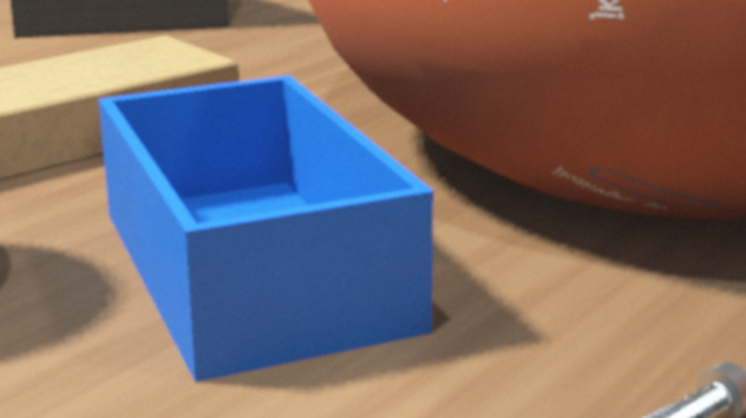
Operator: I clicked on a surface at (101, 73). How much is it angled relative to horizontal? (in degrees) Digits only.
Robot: 0
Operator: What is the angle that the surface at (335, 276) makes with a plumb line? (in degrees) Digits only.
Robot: 0
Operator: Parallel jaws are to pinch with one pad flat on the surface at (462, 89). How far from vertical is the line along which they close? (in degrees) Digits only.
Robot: 64
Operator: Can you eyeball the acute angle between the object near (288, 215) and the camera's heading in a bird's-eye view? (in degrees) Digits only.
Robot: 22
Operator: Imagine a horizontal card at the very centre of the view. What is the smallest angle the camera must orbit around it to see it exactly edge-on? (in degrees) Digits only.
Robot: 23
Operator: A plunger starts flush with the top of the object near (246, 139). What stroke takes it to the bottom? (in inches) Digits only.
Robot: 1.1
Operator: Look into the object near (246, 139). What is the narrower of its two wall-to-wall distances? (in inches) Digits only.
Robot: 1.7
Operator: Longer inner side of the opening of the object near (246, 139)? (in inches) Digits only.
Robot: 3.1
